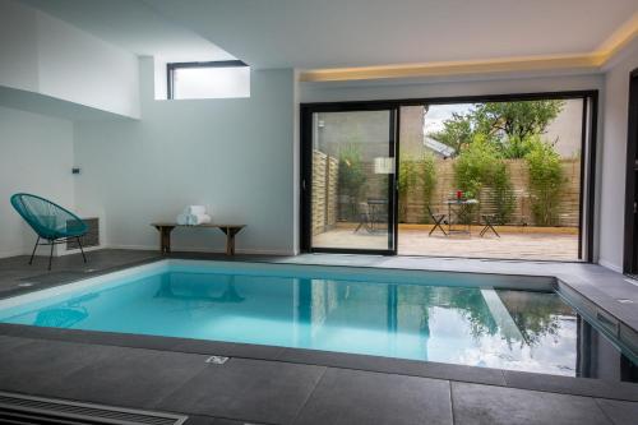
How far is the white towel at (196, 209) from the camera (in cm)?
661.3
